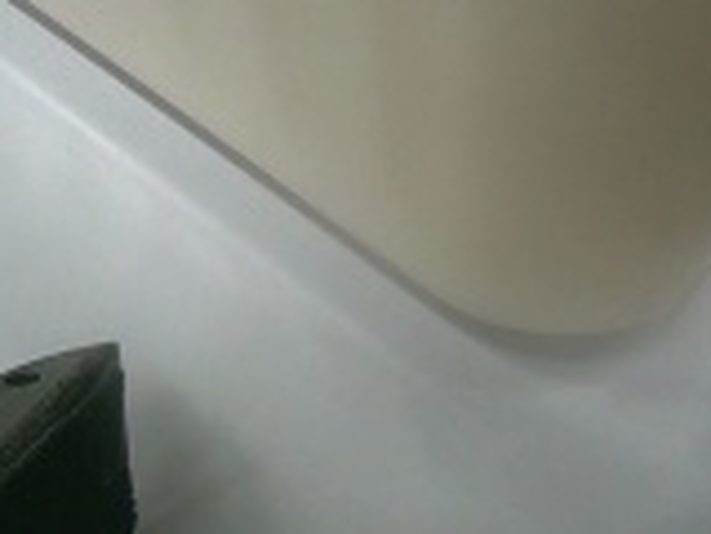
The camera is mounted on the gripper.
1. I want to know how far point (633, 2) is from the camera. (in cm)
6.5 cm
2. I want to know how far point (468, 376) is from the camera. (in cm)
11.9 cm
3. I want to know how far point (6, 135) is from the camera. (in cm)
13.8 cm
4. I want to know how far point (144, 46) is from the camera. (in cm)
12.0 cm
